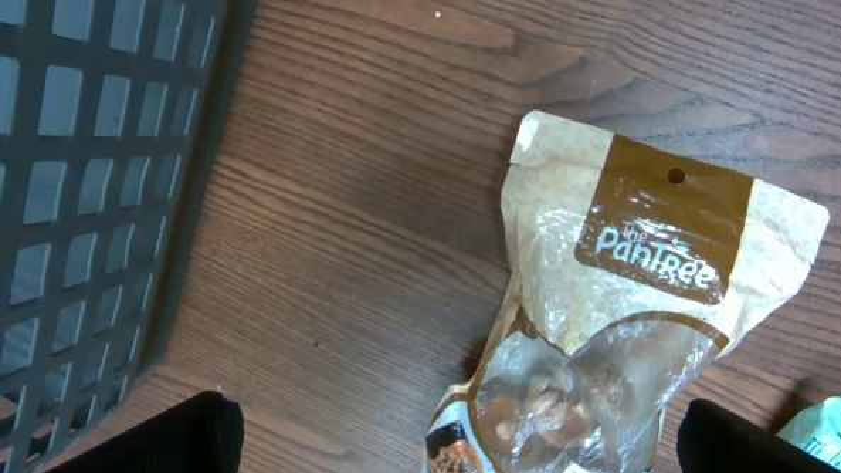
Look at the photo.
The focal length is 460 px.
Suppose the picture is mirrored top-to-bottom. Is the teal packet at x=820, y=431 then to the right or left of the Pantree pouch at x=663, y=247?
Right.
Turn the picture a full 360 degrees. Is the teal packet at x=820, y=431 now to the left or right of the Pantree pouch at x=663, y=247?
Right.
